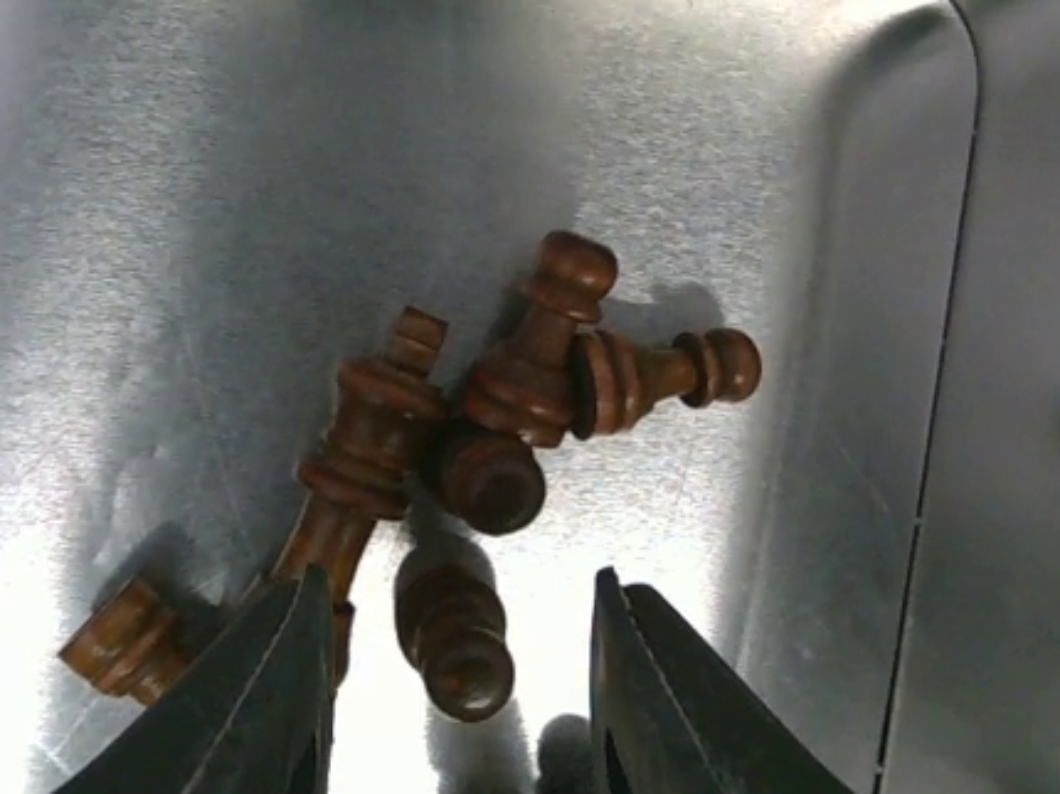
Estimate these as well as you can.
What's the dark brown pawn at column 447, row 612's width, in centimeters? Around 1.4 centimeters across.
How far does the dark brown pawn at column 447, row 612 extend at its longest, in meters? 0.022 meters end to end.
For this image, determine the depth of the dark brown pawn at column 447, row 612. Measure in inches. It's about 5.1 inches away.
